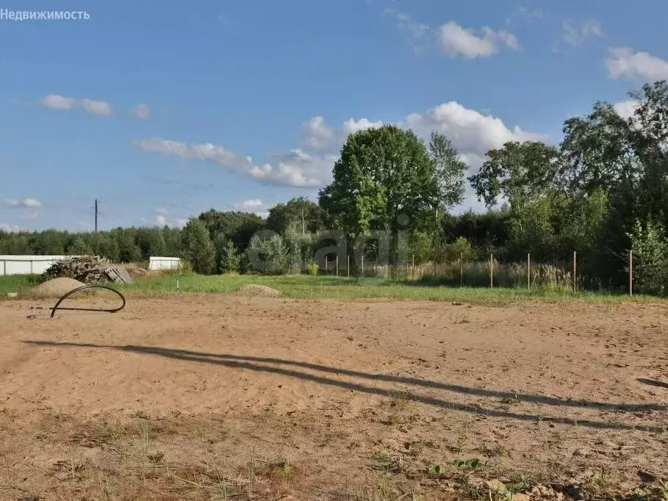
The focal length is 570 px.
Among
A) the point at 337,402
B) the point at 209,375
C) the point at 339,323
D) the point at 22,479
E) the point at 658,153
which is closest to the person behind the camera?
the point at 22,479

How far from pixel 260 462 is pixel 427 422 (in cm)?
172

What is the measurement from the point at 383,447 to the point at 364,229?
105 feet

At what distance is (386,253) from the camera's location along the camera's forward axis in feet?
120

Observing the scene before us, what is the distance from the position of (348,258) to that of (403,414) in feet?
94.8

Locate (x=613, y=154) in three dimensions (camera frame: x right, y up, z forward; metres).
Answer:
(14.62, 5.01, 29.89)

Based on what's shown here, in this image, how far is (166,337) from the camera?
978cm

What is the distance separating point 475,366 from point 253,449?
3.94 m

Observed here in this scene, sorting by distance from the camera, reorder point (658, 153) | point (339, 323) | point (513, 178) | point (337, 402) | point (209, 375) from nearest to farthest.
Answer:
point (337, 402), point (209, 375), point (339, 323), point (658, 153), point (513, 178)

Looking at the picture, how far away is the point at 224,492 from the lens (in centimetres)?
361

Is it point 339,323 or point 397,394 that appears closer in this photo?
point 397,394

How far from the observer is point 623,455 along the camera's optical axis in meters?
4.26

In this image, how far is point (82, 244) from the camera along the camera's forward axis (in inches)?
1648

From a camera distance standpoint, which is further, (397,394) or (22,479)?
(397,394)

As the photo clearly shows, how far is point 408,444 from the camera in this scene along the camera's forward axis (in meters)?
4.61

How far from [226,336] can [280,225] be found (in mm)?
47654

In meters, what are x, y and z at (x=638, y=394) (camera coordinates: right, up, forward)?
(3.22, -1.53, 6.06)

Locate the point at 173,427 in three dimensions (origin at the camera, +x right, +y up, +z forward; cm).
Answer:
(-146, -161, 515)

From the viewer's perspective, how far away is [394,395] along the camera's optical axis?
616cm

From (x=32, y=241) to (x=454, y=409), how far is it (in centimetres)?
4721

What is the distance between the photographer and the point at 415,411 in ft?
18.3

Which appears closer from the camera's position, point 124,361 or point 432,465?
point 432,465

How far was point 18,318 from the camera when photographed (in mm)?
12280
